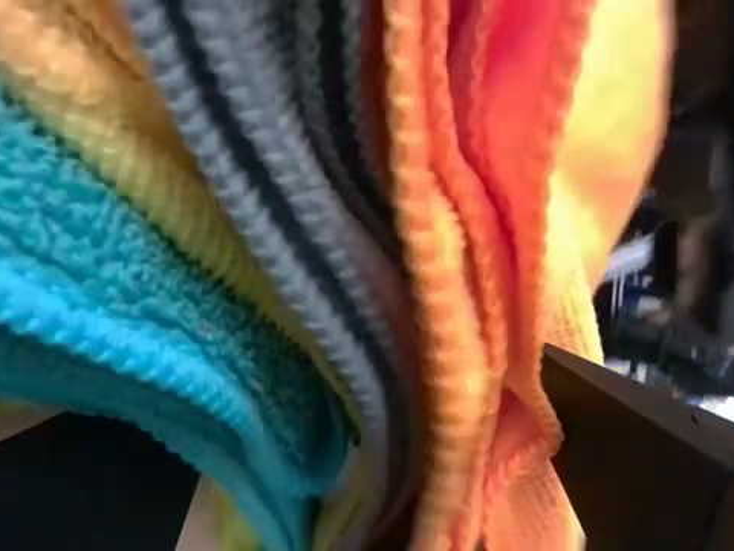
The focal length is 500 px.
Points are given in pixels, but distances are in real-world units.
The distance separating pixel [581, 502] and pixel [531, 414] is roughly 1.7 centimetres.
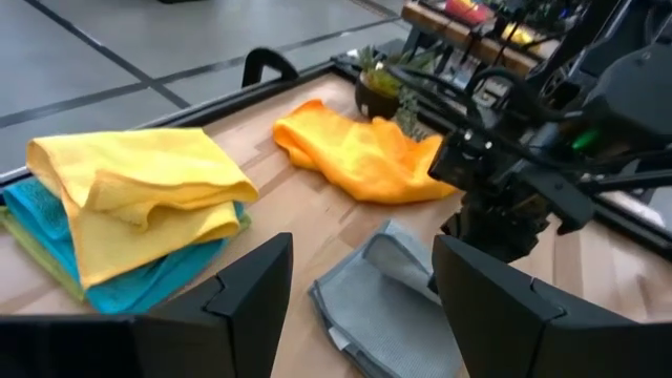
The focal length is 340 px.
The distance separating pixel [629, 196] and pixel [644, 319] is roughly 34.4 centimetres.
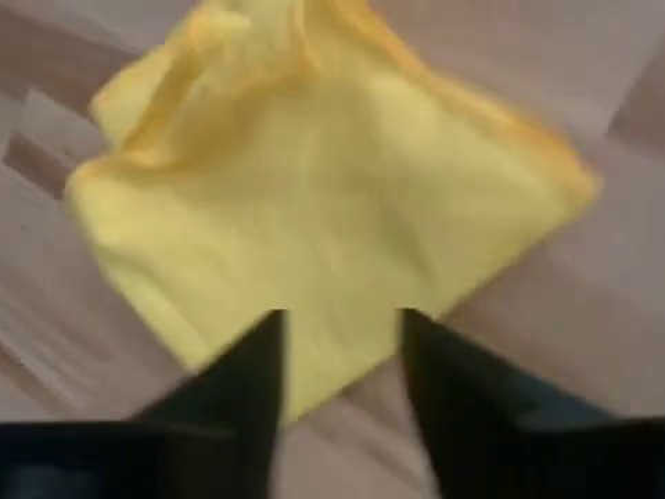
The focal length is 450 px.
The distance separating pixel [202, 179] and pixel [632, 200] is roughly 15.2 centimetres.
